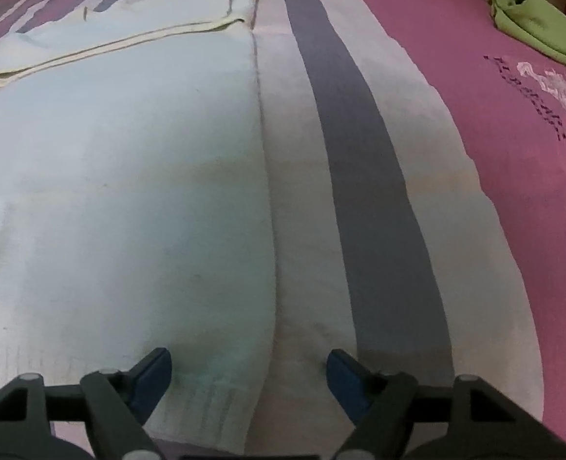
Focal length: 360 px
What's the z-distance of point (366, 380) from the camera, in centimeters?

9.6

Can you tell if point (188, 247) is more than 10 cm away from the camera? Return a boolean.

true

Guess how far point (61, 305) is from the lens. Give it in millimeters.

171

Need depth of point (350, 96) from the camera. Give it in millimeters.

278

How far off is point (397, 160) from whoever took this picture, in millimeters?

236

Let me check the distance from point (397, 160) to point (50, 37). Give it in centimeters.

51.0

